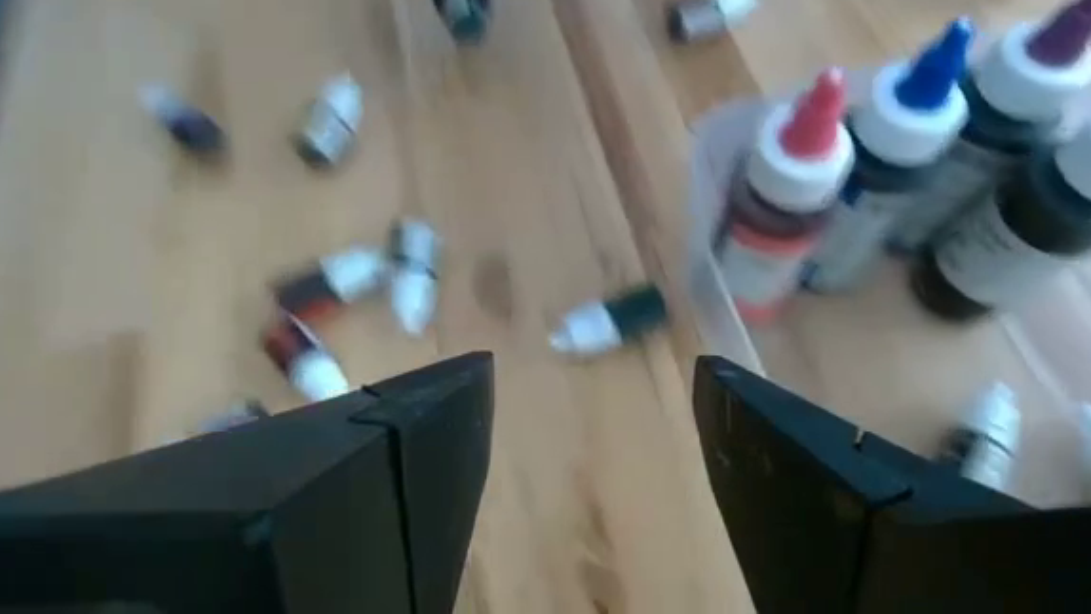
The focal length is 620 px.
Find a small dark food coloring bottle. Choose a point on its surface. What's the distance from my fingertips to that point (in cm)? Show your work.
Where the fingertips would meet: at (603, 378), depth ≈ 10.9 cm
Small dark food coloring bottle: at (1053, 213), depth ≈ 18.6 cm
Ahead = object depth − fingertip depth = 18.6 − 10.9 = 7.7 cm
Right of the fingertips ≈ 14.5 cm
Down from the fingertips ≈ -3.7 cm
Straight-line distance = √(ahead² + right² + down²) = √(7.7² + 14.5² + (-3.7)²) = 16.8 cm
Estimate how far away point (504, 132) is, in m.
0.309
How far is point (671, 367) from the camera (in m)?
0.251
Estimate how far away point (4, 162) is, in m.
0.318
